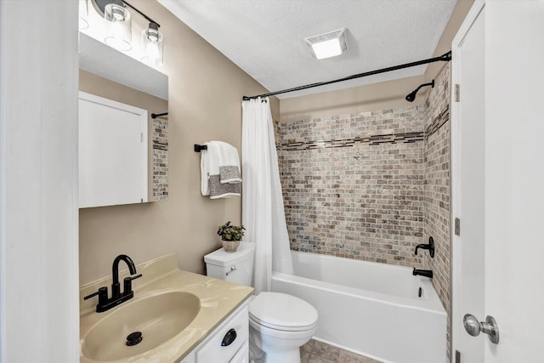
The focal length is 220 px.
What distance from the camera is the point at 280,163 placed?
10.2 ft

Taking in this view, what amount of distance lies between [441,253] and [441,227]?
197mm

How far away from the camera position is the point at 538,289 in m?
0.46

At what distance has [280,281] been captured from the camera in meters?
2.09

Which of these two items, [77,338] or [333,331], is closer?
[77,338]

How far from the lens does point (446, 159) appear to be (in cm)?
157

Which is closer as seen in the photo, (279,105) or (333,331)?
(333,331)

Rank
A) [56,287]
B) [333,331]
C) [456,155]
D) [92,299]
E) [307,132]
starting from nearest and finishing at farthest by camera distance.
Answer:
[56,287], [92,299], [456,155], [333,331], [307,132]

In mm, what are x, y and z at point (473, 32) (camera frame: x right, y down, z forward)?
(1096, -811, 1208)

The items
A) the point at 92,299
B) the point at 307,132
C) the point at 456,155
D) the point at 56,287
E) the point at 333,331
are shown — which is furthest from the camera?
the point at 307,132

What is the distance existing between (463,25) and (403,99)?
4.04 ft

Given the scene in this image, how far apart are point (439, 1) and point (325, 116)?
150cm

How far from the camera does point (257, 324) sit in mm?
1489

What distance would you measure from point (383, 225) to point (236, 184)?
1.76 m

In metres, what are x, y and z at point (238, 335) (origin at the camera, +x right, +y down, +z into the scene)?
(-0.17, 0.77, 1.11)

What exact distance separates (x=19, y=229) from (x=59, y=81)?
0.22 m

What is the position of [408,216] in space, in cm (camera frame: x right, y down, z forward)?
(149, 38, 242)

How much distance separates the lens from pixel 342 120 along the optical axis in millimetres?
2734

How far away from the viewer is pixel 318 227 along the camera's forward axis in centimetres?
286

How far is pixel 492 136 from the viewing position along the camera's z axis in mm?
622

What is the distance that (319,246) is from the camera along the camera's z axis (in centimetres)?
286

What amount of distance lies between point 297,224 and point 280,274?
35.8 inches

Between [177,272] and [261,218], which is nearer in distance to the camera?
[177,272]
